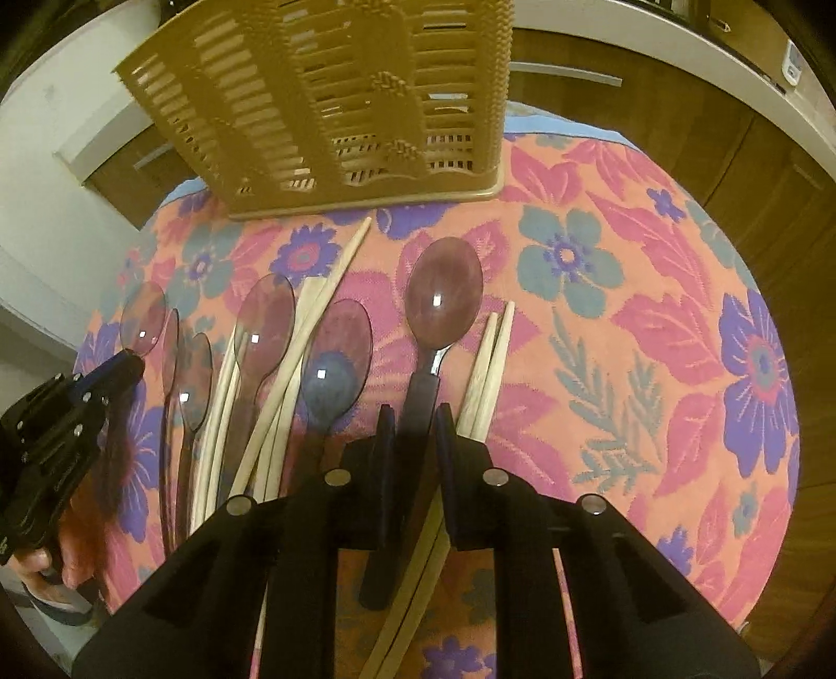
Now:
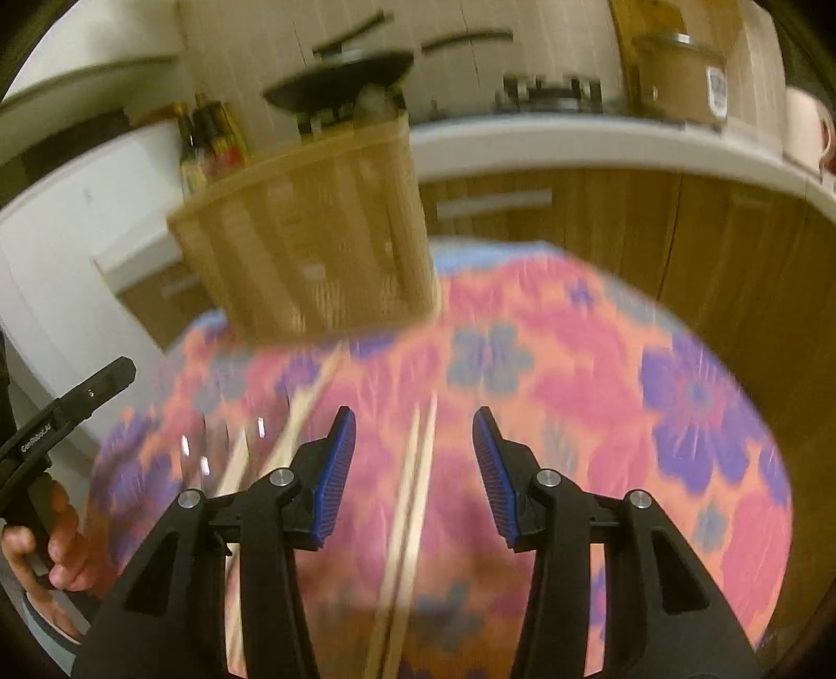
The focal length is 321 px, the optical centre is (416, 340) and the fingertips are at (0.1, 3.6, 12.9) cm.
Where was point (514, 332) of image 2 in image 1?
[597, 233]
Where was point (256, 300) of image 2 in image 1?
[248, 158]
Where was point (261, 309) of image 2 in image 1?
[254, 171]
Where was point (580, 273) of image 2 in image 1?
[661, 177]
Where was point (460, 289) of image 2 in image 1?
[525, 161]
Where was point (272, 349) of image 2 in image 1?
[267, 223]
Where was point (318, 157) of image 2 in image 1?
out of view
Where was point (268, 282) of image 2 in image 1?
[265, 134]
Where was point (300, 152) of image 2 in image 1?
out of view
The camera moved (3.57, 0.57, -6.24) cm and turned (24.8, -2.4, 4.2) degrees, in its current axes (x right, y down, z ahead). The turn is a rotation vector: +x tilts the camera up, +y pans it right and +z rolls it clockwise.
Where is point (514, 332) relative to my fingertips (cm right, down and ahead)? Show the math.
Match in image 1: (597, 233)
Lens distortion: too large to triangulate
Depth by eye ≈ 22.3 cm
Right of the camera ≈ 7.0 cm
Down from the camera ≈ -0.5 cm
From the fingertips = (right, down, depth) - fingertips = (7.0, -0.5, 22.3) - (0.1, 3.6, 12.9) = (6.9, -4.1, 9.4) cm
Would the fingertips close on that exact spot? no
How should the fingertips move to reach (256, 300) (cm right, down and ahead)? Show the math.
Match in image 1: (248, 158)
Lens distortion: too large to triangulate
Depth by eye ≈ 22.5 cm
Right of the camera ≈ -12.4 cm
Down from the camera ≈ -3.1 cm
From the fingertips = (right, down, depth) - fingertips = (-12.4, -3.1, 22.5) - (0.1, 3.6, 12.9) = (-12.5, -6.7, 9.6) cm
Would the fingertips close on that exact spot? no
